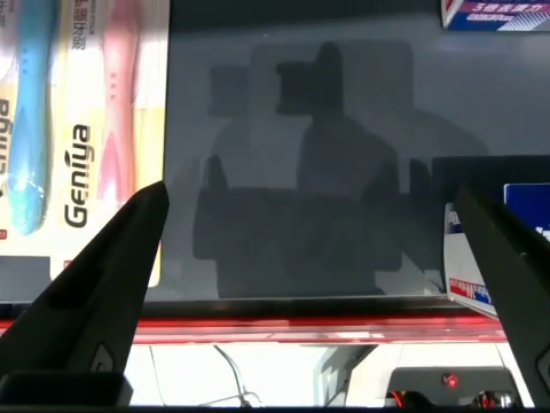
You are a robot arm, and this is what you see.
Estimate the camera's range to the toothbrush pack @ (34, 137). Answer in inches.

7.6in.

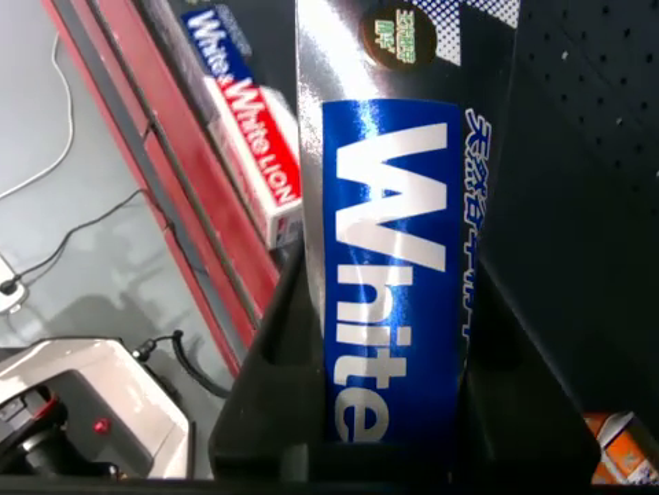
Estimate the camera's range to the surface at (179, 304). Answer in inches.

44.4in.

